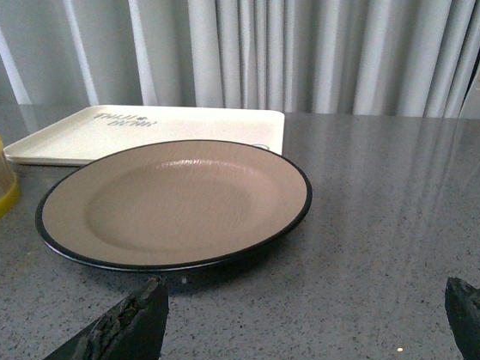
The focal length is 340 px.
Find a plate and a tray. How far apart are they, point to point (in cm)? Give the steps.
Plate: at (173, 202), depth ≈ 33.9 cm
Tray: at (169, 125), depth ≈ 63.7 cm
Difference across the image ≈ 17.7 cm
Depth difference = 63.7 - 33.9 = 29.8 cm
Straight-line distance = √(difference across the image² + depth difference²) = √(17.7² + 29.8²) = 34.7 cm
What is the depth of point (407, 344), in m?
0.223
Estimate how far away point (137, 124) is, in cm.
64.0
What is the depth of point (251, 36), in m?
0.645
